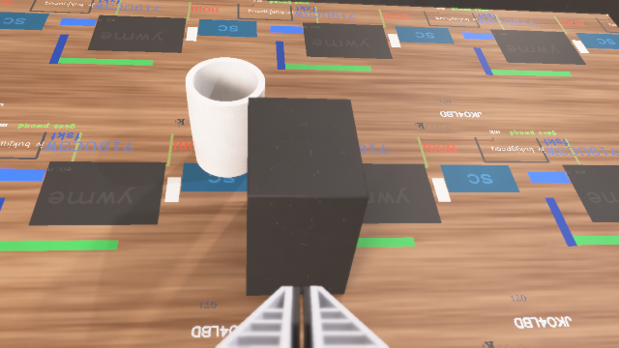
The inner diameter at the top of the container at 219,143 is 3.7 cm.
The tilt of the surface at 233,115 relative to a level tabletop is 89°.
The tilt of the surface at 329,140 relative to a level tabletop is 0°.
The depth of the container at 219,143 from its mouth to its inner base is 5.5 cm.
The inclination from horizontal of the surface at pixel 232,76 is 89°.
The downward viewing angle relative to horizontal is 47°.
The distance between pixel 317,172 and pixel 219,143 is 9.7 cm.
